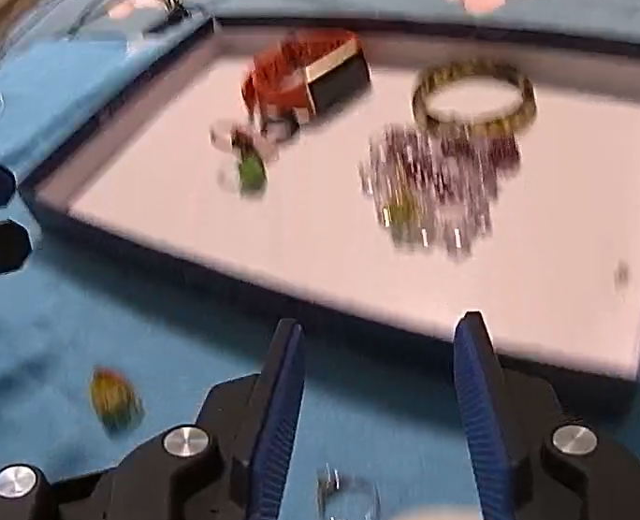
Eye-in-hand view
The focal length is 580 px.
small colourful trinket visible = yes
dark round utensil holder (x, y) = no dark round utensil holder visible
